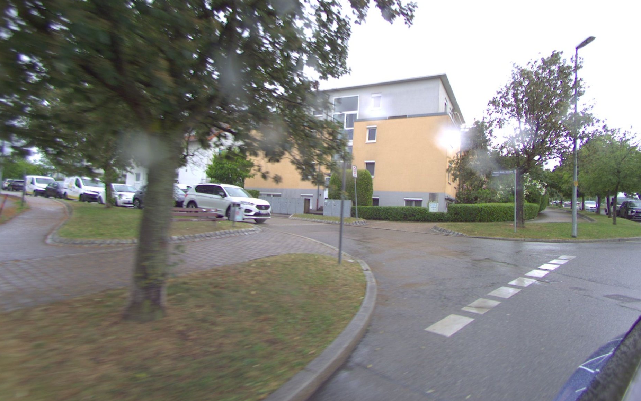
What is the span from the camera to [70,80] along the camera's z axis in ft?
11.8

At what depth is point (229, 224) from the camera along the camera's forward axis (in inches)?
462

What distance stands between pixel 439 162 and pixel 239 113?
22.5m

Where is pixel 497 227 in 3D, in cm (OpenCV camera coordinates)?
(786, 115, 1540)

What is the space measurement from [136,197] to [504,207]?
2207 cm

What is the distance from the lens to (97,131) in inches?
182

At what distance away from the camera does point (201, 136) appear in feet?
16.6

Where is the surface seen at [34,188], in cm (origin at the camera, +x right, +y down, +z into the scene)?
(-2464, -99, 2917)

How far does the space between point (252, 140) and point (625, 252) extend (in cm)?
1095

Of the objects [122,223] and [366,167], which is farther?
[366,167]

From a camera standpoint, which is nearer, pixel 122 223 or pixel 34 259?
pixel 34 259

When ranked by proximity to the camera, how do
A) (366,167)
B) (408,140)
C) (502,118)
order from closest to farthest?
(502,118)
(408,140)
(366,167)

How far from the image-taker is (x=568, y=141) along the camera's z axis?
16.5 m

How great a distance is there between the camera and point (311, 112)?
5.13m

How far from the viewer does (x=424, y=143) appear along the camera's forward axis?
83.1ft

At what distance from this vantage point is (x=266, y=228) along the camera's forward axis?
485 inches

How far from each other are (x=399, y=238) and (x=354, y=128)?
57.2ft

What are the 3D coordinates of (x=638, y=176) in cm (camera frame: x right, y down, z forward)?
(1745, -129, 1921)

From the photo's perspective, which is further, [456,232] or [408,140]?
[408,140]

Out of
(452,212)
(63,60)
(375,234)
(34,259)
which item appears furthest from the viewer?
(452,212)

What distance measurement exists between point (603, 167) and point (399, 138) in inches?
478

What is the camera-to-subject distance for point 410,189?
25646 mm

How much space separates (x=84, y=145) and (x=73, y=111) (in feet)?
1.88
